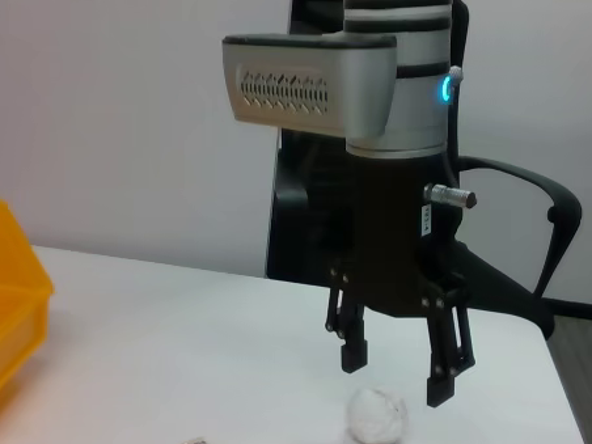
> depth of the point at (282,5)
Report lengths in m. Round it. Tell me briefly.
0.76m or so.
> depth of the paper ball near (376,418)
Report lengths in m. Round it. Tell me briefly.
0.52m or so.
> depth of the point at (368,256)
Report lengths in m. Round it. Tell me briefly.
0.41m or so.
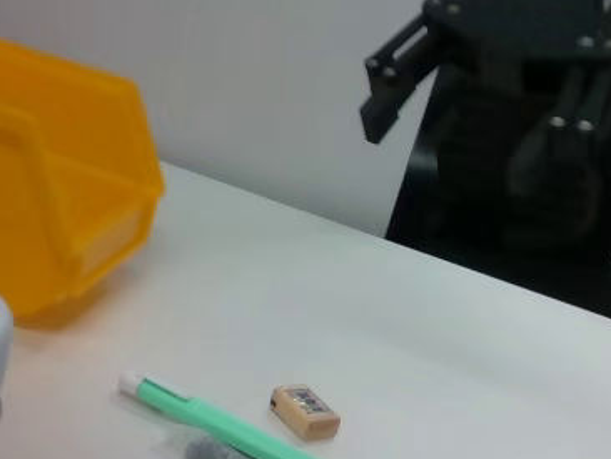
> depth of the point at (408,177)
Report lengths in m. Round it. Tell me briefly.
1.44m or so.
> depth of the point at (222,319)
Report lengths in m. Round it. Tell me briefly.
0.62m or so.
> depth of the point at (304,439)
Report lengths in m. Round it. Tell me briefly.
0.51m or so.
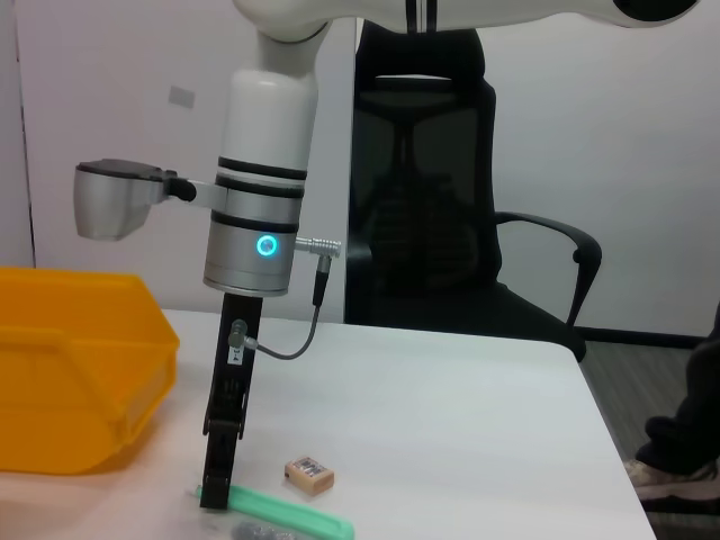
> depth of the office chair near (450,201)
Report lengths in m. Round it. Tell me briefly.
1.88m or so.
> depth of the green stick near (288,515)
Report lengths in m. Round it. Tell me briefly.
0.46m or so.
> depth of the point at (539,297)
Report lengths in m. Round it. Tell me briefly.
2.73m or so.
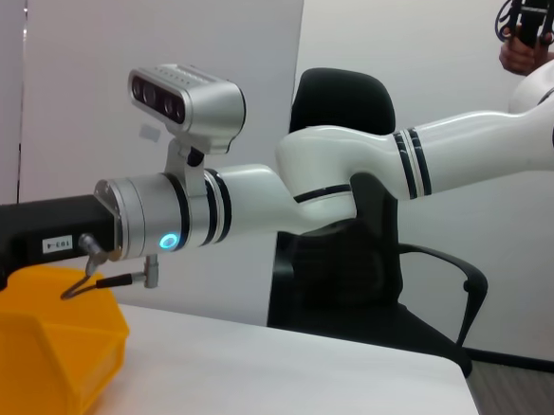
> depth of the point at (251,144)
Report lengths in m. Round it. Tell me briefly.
0.84m or so.
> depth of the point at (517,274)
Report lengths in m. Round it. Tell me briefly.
2.64m or so.
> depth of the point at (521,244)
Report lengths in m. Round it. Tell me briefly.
2.61m or so.
